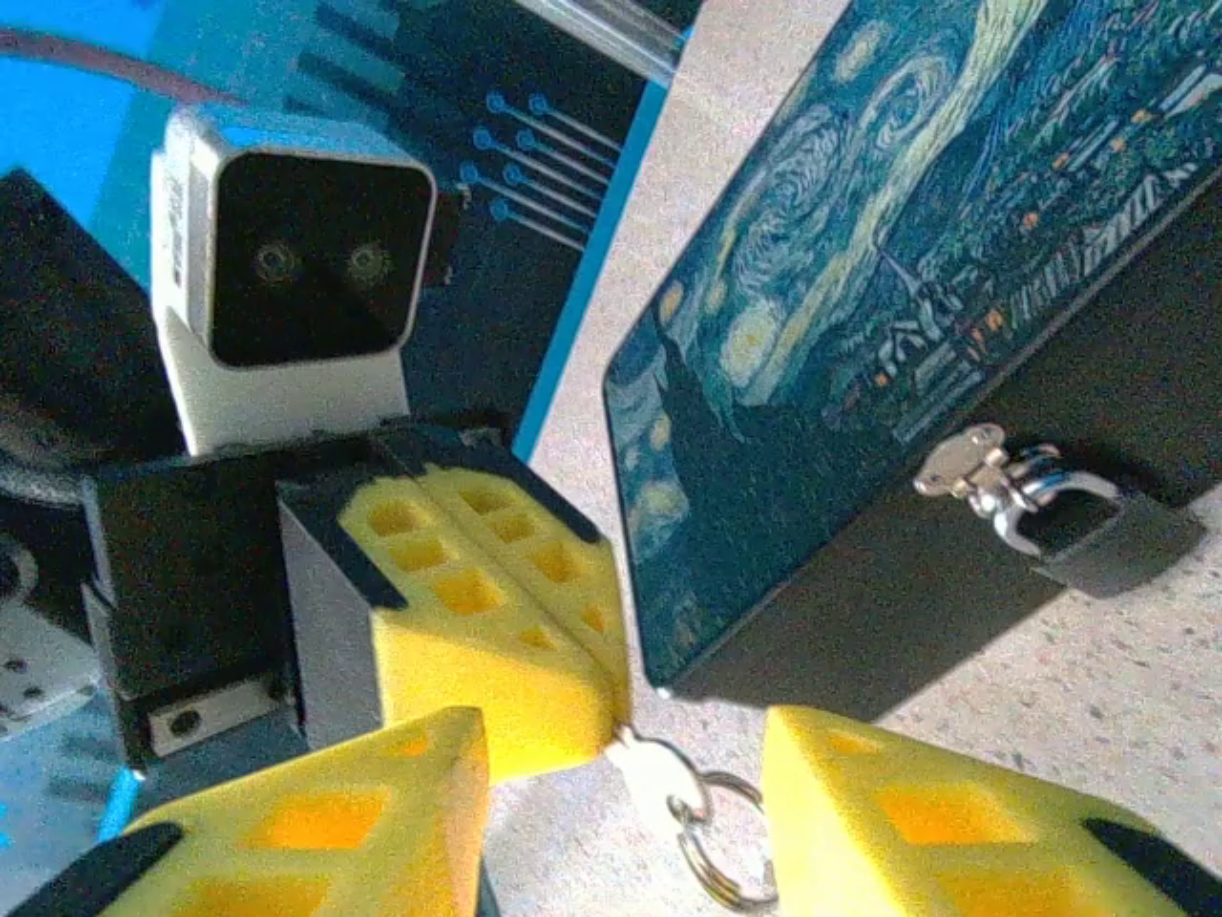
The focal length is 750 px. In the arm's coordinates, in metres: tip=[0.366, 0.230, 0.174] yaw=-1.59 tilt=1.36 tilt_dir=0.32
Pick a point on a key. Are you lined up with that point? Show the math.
Key: at (659, 768)
Going straight down, the gripper lands at: (1022, 831)
Error right in the picture ≈ -0.015 m
Error up in the picture ≈ 0.005 m
Picture right, in the arm's axes = (cos(yaw), sin(yaw)) = (cos(-1.59), sin(-1.59)) = (-0.019, -1.000)
Picture up, in the arm's axes = (-sin(yaw), cos(yaw)) = (1.000, -0.019)
Move = error right * picture right + error up * picture up = -0.015 * (-0.019, -1.000) + 0.005 * (1.000, -0.019) = (0.005, 0.015) m
Goal = tip + move = (0.366, 0.230) + (0.005, 0.015) = (0.371, 0.245) m
Length of the move = sqrt(0.005^2 + 0.015^2) = 0.016 m
Lined up (within 0.02 m)? 0.016 < 0.02, so yes
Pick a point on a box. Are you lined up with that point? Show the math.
Box: at (860, 287)
Going straight down, the gripper lands at: (1022, 831)
Error right in the picture ≈ 0.008 m, after correcting for the viewing angle (in raw pixels, the point is left of the landing spot)
Error up in the picture ≈ 0.139 m
Picture right, in the arm's axes = (cos(yaw), sin(yaw)) = (cos(-1.59), sin(-1.59)) = (-0.019, -1.000)
Picture up, in the arm's axes = (-sin(yaw), cos(yaw)) = (1.000, -0.019)
Move = error right * picture right + error up * picture up = 0.008 * (-0.019, -1.000) + 0.139 * (1.000, -0.019) = (0.139, -0.011) m
Goal = tip + move = (0.366, 0.230) + (0.139, -0.011) = (0.505, 0.219) m
Length of the move = sqrt(0.139^2 + (-0.011)^2) = 0.139 m
Lined up (within 0.02 m)? 0.139 >= 0.02, so no
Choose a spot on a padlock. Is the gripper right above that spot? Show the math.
Padlock: at (1098, 539)
Going straight down, the gripper lands at: (1022, 831)
Error right in the picture ≈ 0.016 m
Error up in the picture ≈ 0.068 m
Picture right, in the arm's axes = (cos(yaw), sin(yaw)) = (cos(-1.59), sin(-1.59)) = (-0.019, -1.000)
Picture up, in the arm's axes = (-sin(yaw), cos(yaw)) = (1.000, -0.019)
Move = error right * picture right + error up * picture up = 0.016 * (-0.019, -1.000) + 0.068 * (1.000, -0.019) = (0.068, -0.017) m
Goal = tip + move = (0.366, 0.230) + (0.068, -0.017) = (0.434, 0.213) m
Length of the move = sqrt(0.068^2 + (-0.017)^2) = 0.070 m
Lined up (within 0.02 m)? 0.070 >= 0.02, so no
